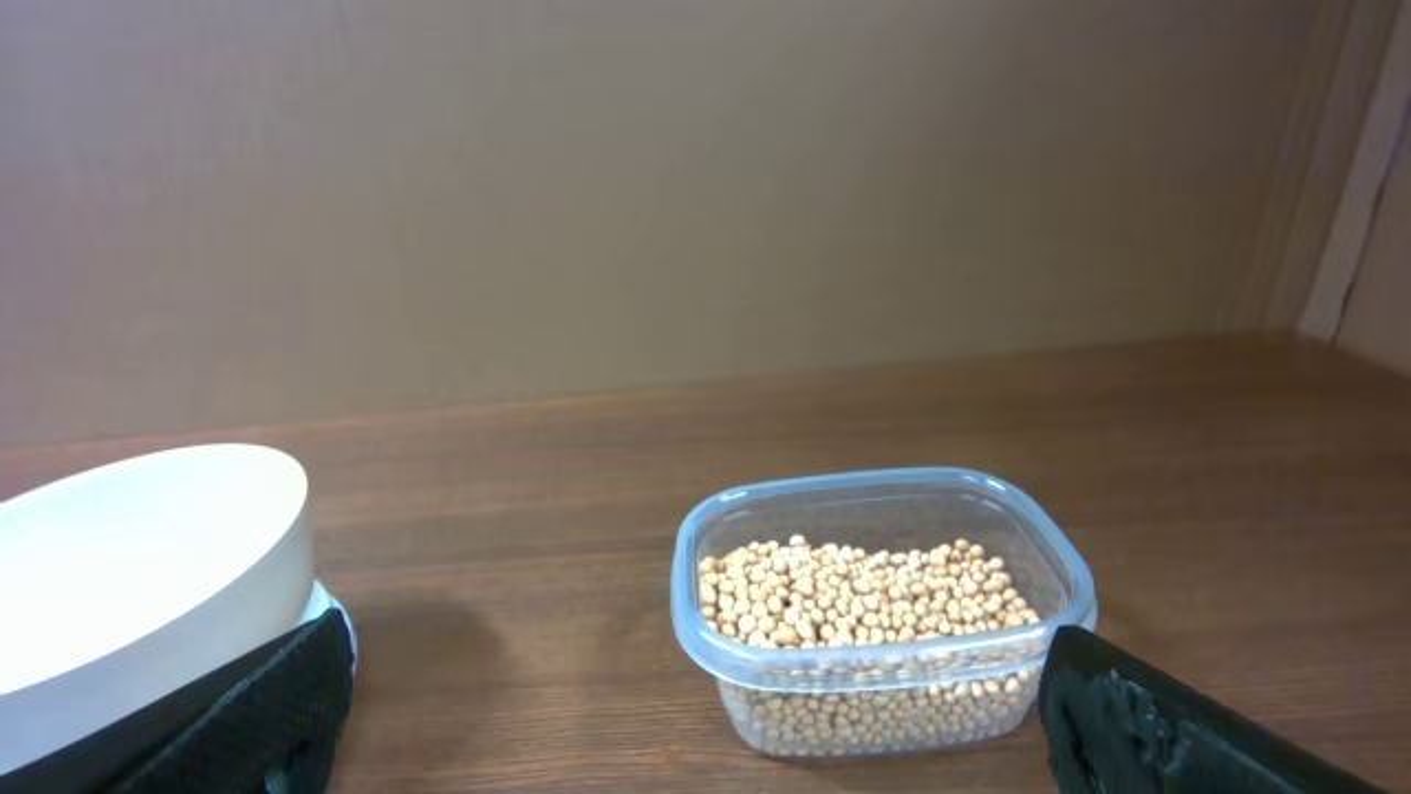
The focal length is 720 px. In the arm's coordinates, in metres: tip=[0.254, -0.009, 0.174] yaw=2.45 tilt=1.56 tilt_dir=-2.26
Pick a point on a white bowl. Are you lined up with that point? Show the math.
White bowl: at (155, 548)
Spot straight below the gripper: below the picture
Gap right in the picture ≈ -0.288 m
Gap up in the picture ≈ 0.216 m
Picture right, in the arm's axes = (cos(yaw), sin(yaw)) = (cos(2.45), sin(2.45)) = (-0.770, 0.638)
Picture up, in the arm's axes = (-sin(yaw), cos(yaw)) = (-0.638, -0.770)
Move = gap right * picture right + gap up * picture up = -0.288 * (-0.770, 0.638) + 0.216 * (-0.638, -0.770) = (0.084, -0.350) m
New position = tip + move = (0.254, -0.009) + (0.084, -0.350) = (0.338, -0.359) m
Length of the move = sqrt(0.084^2 + (-0.350)^2) = 0.360 m
Lined up (within 0.02 m)? 0.360 >= 0.02, so no
